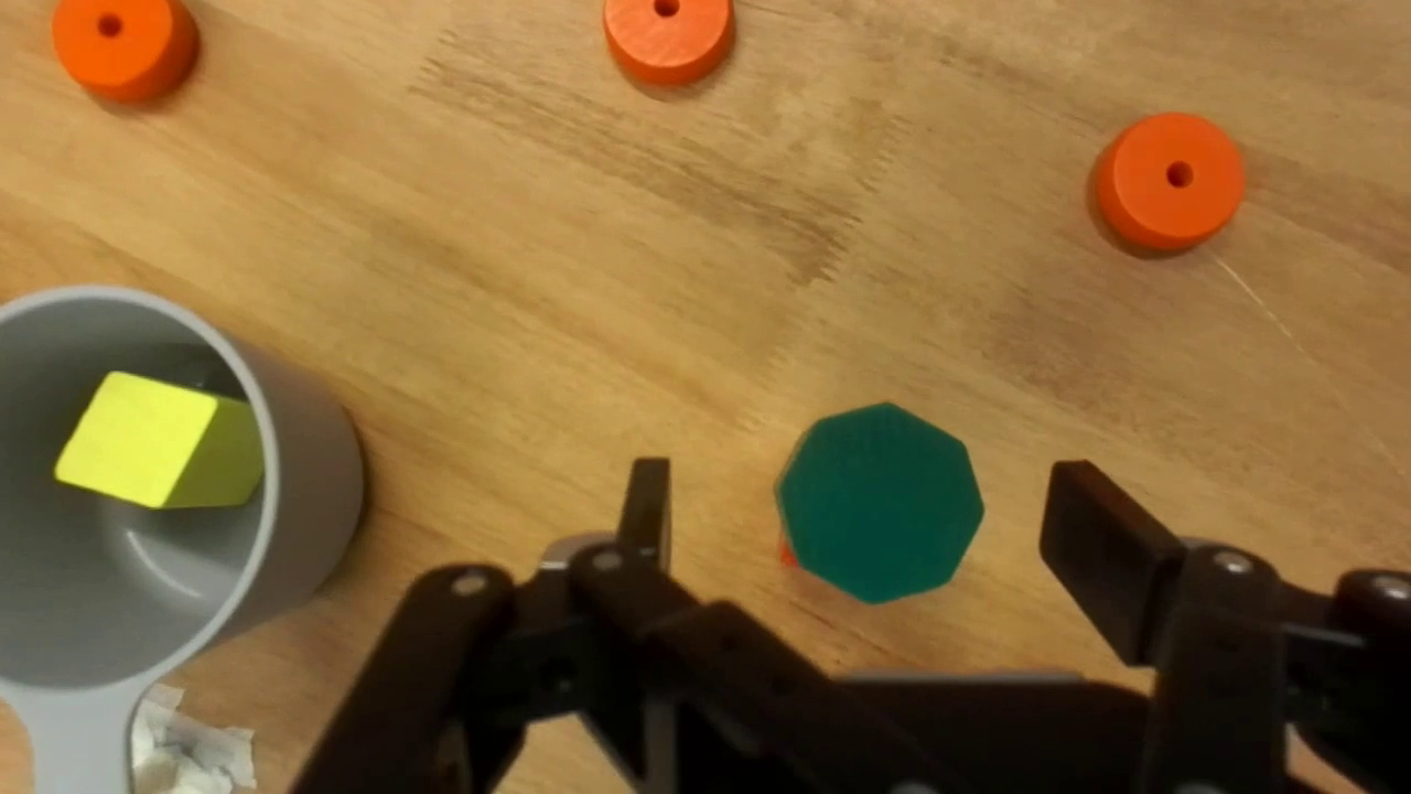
For the log: distance between the cup at pixel <135, 582> and the green block at pixel <879, 489> (mm)? Answer in a sentence.
=> The straight-line distance between the cup at pixel <135, 582> and the green block at pixel <879, 489> is 198 mm.
How wide must the gripper open to fit around the green block at pixel <879, 489> (mm)? Answer in a sentence.
=> The width of the green block at pixel <879, 489> is 37 mm.
Need depth of the cup at pixel <135, 582> from the camera. (in mm) Answer in a sentence.
=> The cup at pixel <135, 582> lies at roughly 216 mm from the camera.
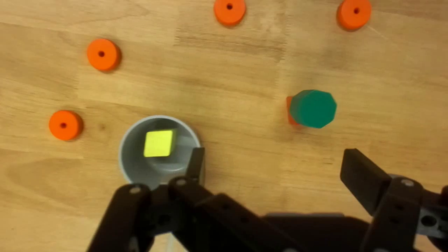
For the log: distance between the green block at pixel <313, 103> and the yellow block at pixel <159, 141> (mm)? Answer in a sentence.
=> The straight-line distance between the green block at pixel <313, 103> and the yellow block at pixel <159, 141> is 167 mm.
How wide must the gripper open to fit around the yellow block at pixel <159, 141> (mm)? Answer in a sentence.
=> The width of the yellow block at pixel <159, 141> is 32 mm.
Need depth of the green block at pixel <313, 103> from the camera. (in mm) Answer in a sentence.
=> The green block at pixel <313, 103> lies at roughly 251 mm from the camera.
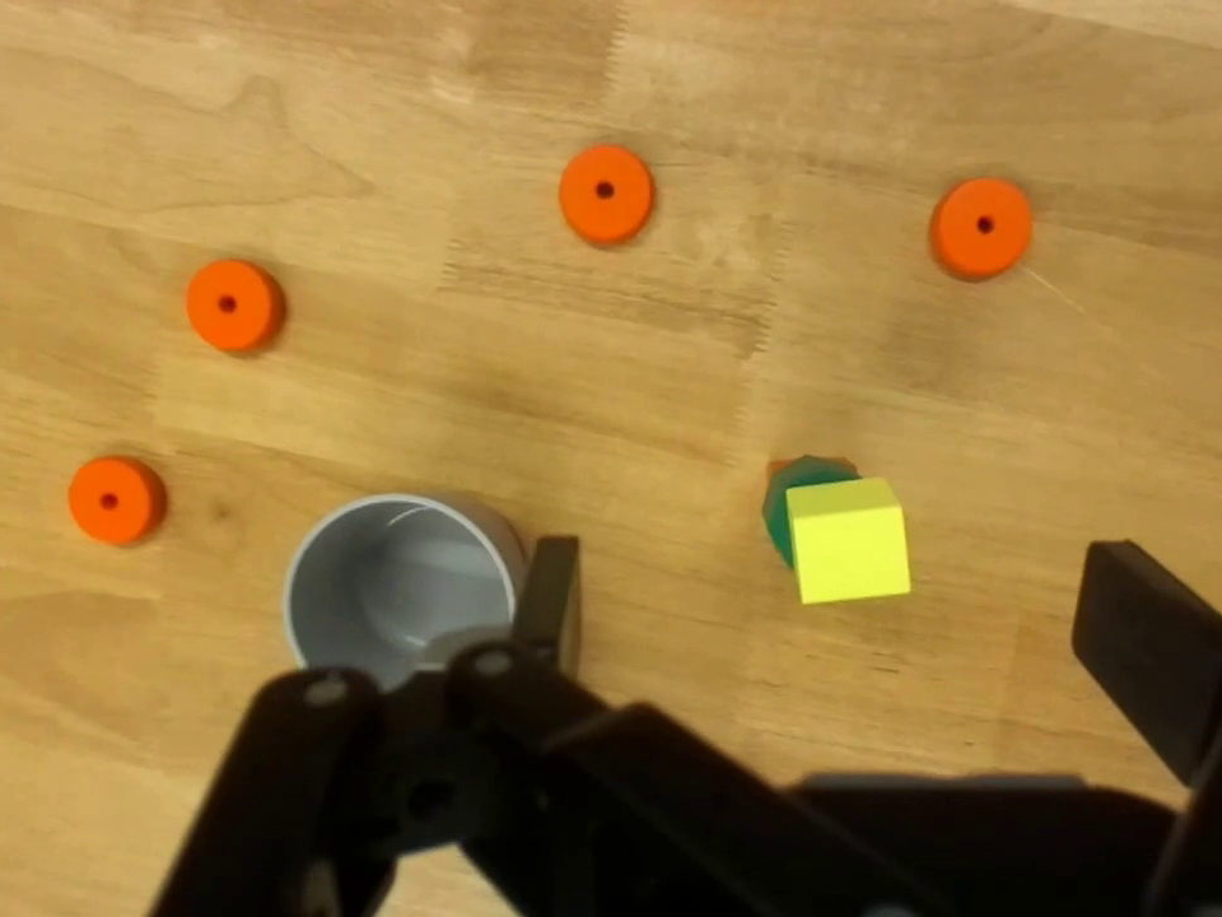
For the log: distance between the cup at pixel <402, 587> and the yellow block at pixel <849, 549> (mm)? Answer in a sentence.
=> The straight-line distance between the cup at pixel <402, 587> and the yellow block at pixel <849, 549> is 198 mm.
Need depth of the cup at pixel <402, 587> from the camera. (in mm) Answer in a sentence.
=> The cup at pixel <402, 587> lies at roughly 395 mm from the camera.
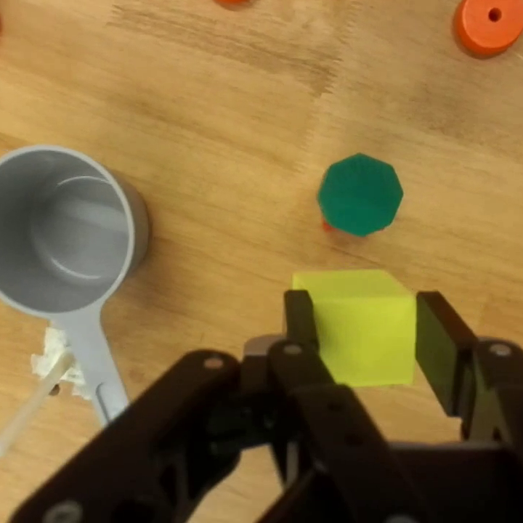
For the log: distance between the green block at pixel <362, 189> and the cup at pixel <58, 229> (mm)? Answer in a sentence.
=> The straight-line distance between the green block at pixel <362, 189> and the cup at pixel <58, 229> is 186 mm.
Need depth of the cup at pixel <58, 229> from the camera. (in mm) Answer in a sentence.
=> The cup at pixel <58, 229> lies at roughly 322 mm from the camera.
